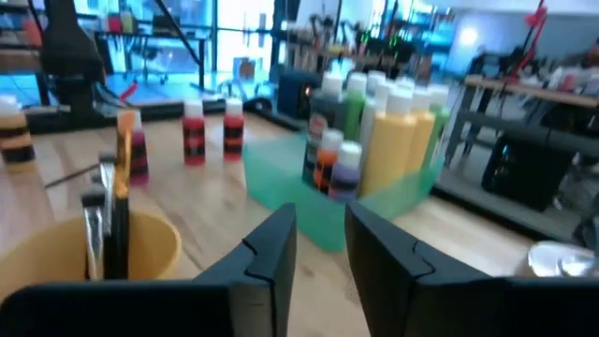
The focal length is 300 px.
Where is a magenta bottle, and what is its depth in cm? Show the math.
Location: (346, 168)
Endpoints: (332, 169), (360, 173)
Apparent span = √((360 - 332)² + (173 - 169)²) = 28 px
True span ≈ 3.2 cm
Distance = focal length × true span / apparent span = 300 × 3.2 / 28 = 34.3 cm
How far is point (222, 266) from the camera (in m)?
0.062
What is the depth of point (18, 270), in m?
0.149
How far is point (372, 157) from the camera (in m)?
0.367
